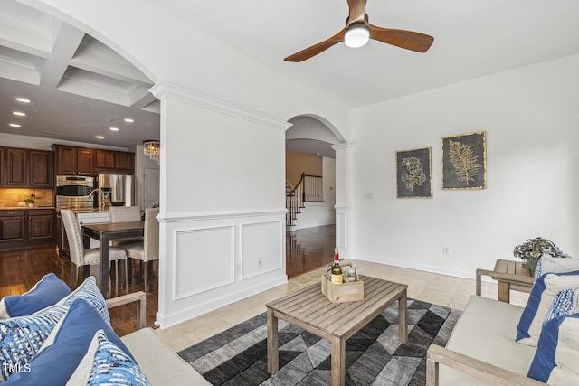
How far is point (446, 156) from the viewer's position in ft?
12.6

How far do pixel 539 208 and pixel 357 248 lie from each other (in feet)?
8.35

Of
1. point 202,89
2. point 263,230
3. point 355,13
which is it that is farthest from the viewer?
point 263,230

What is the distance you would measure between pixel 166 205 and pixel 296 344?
1.60 metres

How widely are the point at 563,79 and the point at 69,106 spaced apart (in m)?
6.88

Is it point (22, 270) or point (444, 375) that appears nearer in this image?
point (444, 375)

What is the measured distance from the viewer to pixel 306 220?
9.67 metres

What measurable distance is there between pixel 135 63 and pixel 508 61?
13.5 ft

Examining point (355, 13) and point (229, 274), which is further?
point (229, 274)

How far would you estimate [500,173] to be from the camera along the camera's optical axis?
346 cm

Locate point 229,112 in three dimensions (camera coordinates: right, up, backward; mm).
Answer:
(-658, 880, -2881)

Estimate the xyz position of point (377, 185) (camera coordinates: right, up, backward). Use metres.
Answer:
(1.53, 0.13, -4.58)

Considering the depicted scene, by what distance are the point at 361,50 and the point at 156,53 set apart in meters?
2.10

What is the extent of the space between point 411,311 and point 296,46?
301cm

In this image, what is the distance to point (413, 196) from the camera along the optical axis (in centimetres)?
415

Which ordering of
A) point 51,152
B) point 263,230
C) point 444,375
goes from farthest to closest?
1. point 51,152
2. point 263,230
3. point 444,375

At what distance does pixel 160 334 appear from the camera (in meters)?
2.21

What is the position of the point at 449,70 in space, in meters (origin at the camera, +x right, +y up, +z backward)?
(2.06, 1.59, -3.40)

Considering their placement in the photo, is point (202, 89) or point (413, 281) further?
point (413, 281)

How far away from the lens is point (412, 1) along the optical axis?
2.19 m

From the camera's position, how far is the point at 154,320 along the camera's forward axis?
2.48 metres

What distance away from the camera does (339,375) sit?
4.48 feet

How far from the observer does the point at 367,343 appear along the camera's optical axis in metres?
2.05
